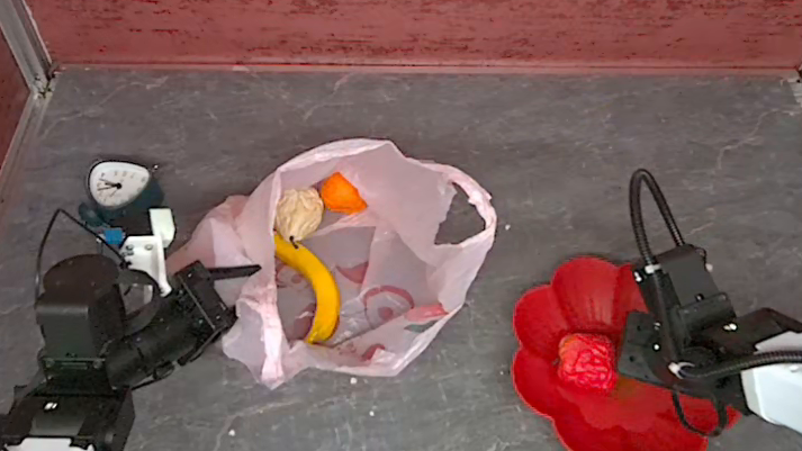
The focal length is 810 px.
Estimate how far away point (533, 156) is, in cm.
114.1
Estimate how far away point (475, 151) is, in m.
1.150
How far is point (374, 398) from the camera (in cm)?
91.4
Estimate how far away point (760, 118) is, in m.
1.189
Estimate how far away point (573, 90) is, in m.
1.223
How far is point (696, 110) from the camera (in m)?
1.202
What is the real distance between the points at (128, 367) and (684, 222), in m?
0.728
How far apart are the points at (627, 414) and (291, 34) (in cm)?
70.1
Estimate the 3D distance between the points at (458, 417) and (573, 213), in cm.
32.2
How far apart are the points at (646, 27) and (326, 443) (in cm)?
74.4
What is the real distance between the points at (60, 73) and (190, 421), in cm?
62.2
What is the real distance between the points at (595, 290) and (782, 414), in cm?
37.5
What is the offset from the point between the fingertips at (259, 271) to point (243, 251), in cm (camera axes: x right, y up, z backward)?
-1.8, 1.9, -0.9
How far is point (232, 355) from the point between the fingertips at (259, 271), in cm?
9.5
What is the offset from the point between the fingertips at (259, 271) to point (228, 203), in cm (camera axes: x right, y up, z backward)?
-5.0, 6.2, -9.9
